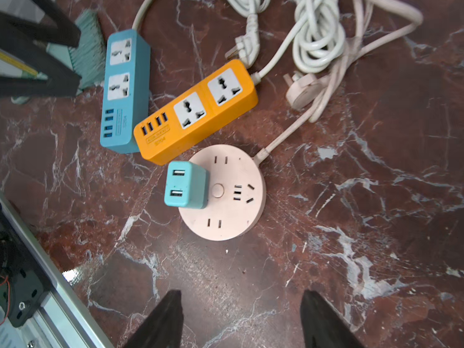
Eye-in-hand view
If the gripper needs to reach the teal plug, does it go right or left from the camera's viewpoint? left
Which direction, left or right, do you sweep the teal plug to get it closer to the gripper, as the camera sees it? right
